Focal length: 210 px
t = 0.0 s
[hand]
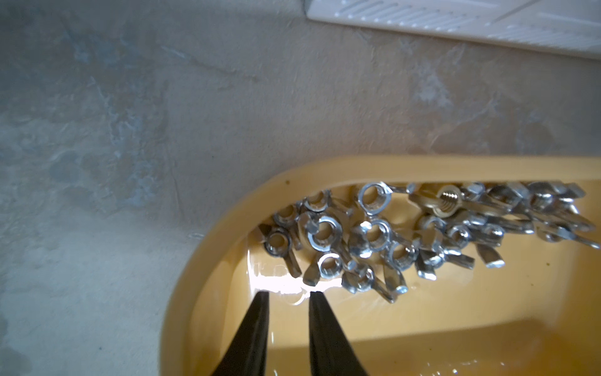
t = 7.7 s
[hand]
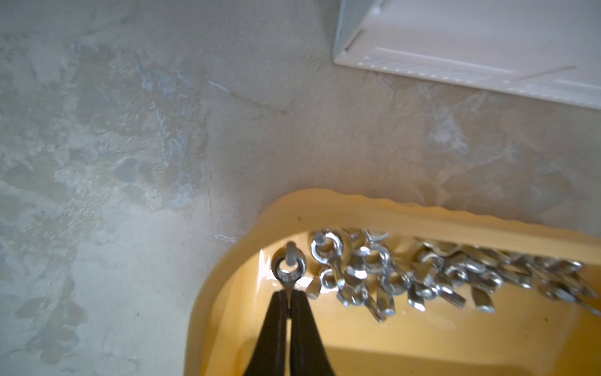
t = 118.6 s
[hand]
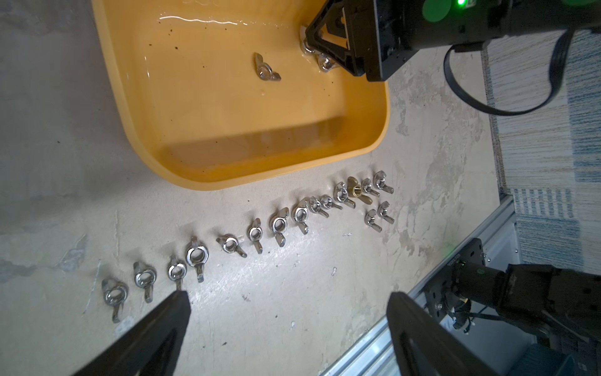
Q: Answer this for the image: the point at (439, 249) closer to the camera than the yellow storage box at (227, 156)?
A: No.
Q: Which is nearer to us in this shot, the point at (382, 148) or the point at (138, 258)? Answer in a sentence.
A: Of the point at (138, 258) and the point at (382, 148), the one nearer the lens is the point at (138, 258).
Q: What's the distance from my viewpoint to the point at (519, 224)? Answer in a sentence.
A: Along the camera's viewing axis, the point at (519, 224) is 55.4cm out.
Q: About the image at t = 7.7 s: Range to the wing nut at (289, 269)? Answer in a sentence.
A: The photo places the wing nut at (289, 269) at a depth of 12.5cm.
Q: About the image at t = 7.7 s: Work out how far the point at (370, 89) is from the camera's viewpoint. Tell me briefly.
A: The camera depth at the point at (370, 89) is 11.5cm.
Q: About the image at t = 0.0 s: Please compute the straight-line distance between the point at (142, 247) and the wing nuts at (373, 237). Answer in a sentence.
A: Measured in 3D, the distance from the point at (142, 247) to the wing nuts at (373, 237) is 12.3cm.
